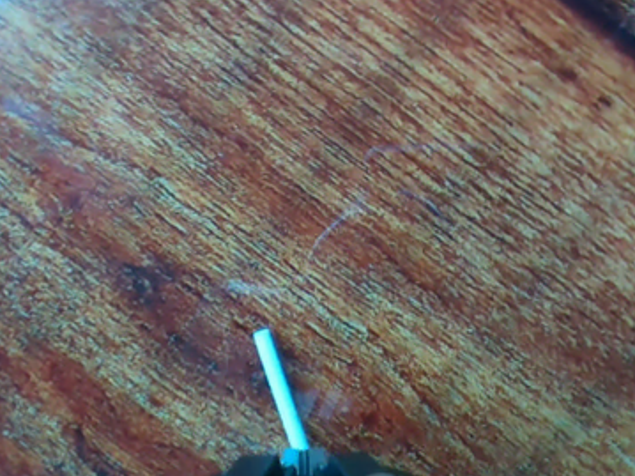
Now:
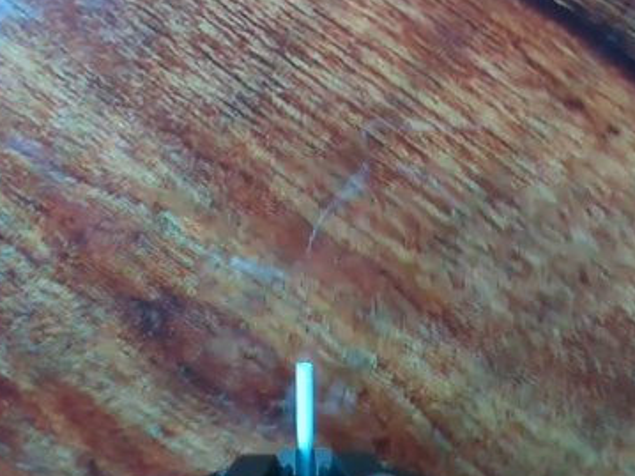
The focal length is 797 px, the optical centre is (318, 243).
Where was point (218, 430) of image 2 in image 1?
[206, 401]
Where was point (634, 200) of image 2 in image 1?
[625, 172]
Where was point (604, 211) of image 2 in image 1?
[595, 183]
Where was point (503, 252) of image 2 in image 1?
[495, 223]
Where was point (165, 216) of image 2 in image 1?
[160, 182]
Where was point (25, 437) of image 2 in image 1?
[12, 404]
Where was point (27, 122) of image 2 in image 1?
[26, 85]
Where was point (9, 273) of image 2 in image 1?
[3, 237]
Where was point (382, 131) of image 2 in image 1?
[377, 100]
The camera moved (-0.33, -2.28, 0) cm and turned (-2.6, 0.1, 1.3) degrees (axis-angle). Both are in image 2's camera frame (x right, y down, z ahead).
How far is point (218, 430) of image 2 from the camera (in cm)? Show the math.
Same point in image 1: (206, 401)
Lens distortion: small
Corrected for the turn = (206, 401) rotated by (2.6, -0.1, -1.3) degrees = (209, 366)
Disparity in y = 366 - 430 = -64 px
Pixels from centre = 366 - 243 = 123 px
Depth = (focal length * move down - pixels from centre * move ahead) / disparity = (797 * (-2.28) - 123 * 0) / (-64) = (-1817.16 - 0) / (-64) = -1817.16 / (-64) = 28.4 cm
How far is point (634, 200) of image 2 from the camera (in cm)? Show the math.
Same point in image 1: (625, 172)
Lens distortion: small
Corrected for the turn = (625, 172) rotated by (2.6, -0.1, -1.3) degrees = (623, 128)
Disparity in y = 128 - 200 = -72 px
Pixels from centre = 128 - 243 = -115 px
Depth = (focal length * move down - pixels from centre * move ahead) / disparity = (797 * (-2.28) - (-115) * 0) / (-72) = (-1817.16 - 0) / (-72) = -1817.16 / (-72) = 25.2 cm
